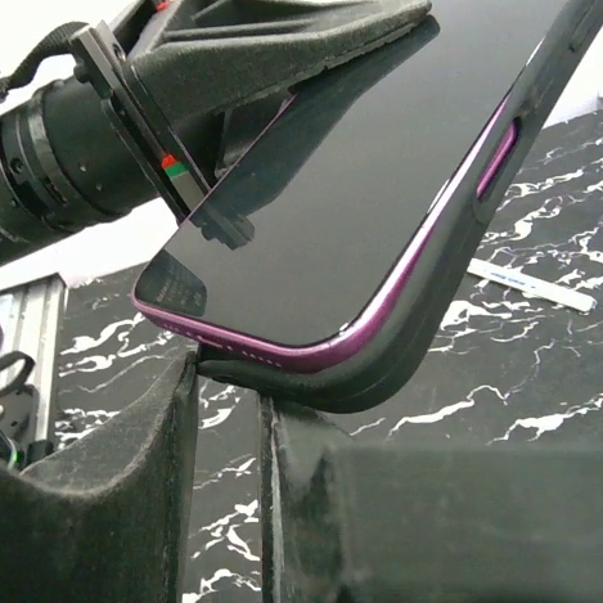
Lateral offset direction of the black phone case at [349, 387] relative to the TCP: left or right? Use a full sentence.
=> The black phone case at [349, 387] is positioned to the gripper's right.
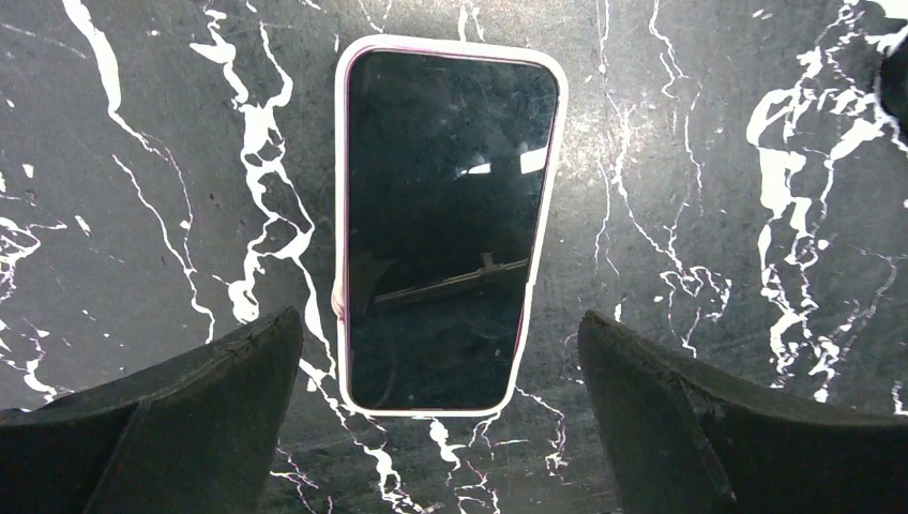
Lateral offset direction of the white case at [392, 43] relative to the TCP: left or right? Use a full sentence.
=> The white case at [392, 43] is positioned to the gripper's left.
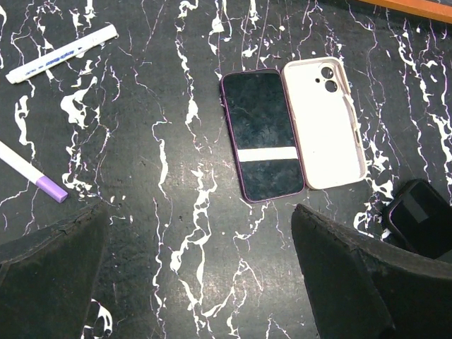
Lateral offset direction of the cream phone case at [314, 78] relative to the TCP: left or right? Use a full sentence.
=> The cream phone case at [314, 78] is positioned to the gripper's right.
